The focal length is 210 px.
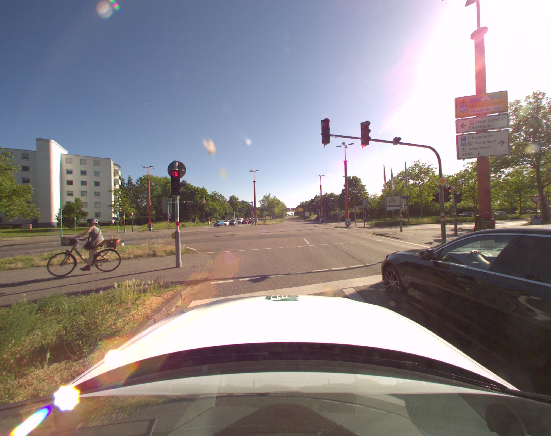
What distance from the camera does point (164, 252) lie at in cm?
965

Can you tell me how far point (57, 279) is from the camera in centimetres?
592

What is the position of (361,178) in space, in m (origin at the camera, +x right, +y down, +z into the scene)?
(25.99, -11.79, 65.05)

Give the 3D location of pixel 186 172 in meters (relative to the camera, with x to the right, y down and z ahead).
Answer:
(-3.19, -1.50, 7.06)

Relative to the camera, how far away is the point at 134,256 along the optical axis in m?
9.06

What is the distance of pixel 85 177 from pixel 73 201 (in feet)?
22.2

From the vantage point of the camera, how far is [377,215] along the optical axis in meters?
65.7

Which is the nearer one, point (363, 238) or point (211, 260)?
point (211, 260)

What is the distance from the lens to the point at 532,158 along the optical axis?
2269 centimetres

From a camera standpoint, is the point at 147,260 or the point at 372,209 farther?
the point at 372,209

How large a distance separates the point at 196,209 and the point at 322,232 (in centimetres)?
5757

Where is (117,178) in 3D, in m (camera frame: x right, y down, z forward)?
(-52.67, -12.27, 66.86)

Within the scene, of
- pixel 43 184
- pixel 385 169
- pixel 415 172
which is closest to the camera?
pixel 385 169

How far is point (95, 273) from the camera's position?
21.0 ft

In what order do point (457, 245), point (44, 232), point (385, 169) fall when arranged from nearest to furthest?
point (457, 245), point (385, 169), point (44, 232)

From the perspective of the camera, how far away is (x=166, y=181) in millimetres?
78425

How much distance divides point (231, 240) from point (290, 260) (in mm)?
8356

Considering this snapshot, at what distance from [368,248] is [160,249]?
10.0m

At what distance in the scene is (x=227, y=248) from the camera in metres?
11.2

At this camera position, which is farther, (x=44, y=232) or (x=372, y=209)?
(x=372, y=209)

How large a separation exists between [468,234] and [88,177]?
7503 cm

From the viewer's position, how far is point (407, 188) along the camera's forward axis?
33588 mm

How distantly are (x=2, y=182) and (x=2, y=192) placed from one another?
1.94m
